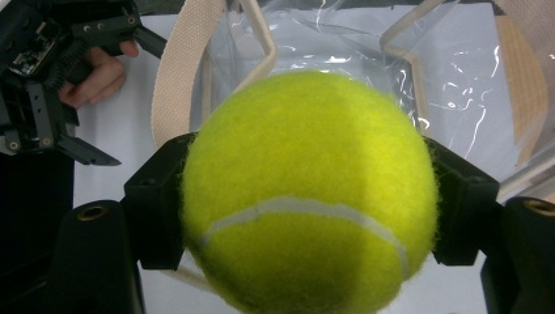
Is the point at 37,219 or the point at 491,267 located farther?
the point at 37,219

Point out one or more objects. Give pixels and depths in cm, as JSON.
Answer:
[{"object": "looping handles", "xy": [183, 71], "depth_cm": 18.1}, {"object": "yellow tennis ball", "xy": [308, 189], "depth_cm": 6.0}]

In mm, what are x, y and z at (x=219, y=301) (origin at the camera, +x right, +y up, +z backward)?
(-60, -150, -292)

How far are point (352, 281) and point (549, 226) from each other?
0.140ft

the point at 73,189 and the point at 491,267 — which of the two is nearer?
the point at 491,267

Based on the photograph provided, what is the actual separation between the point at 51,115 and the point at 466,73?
1.347 ft

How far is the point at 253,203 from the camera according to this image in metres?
0.061

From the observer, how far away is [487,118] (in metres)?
0.320

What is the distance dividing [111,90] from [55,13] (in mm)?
93

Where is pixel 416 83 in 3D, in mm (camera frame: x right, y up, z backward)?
(161, 85, -326)

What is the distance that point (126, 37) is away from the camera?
230 mm

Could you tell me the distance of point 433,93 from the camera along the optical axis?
12.75 inches

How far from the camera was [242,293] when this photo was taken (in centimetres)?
6.7

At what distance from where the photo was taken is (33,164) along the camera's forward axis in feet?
1.329

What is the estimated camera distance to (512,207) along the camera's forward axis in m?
0.066

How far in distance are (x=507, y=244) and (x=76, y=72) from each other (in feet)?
1.041

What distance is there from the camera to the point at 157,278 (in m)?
0.295
